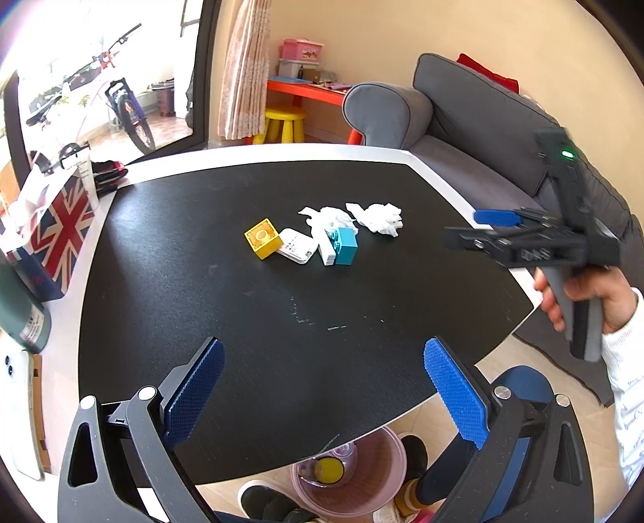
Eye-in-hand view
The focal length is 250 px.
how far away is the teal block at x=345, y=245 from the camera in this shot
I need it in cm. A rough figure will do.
The camera is 27 centimeters from the teal block at x=345, y=245.
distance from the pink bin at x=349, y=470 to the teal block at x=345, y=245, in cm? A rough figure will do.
Best guess: 56 centimeters.
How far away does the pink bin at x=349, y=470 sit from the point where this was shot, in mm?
Roughly 466 millimeters from the viewpoint.
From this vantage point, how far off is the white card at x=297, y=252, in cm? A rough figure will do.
I'd estimate 28 centimeters.
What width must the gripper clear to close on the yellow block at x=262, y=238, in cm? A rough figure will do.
Maybe 3 centimeters.
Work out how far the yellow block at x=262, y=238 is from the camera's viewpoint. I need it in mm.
That's 260 millimeters.
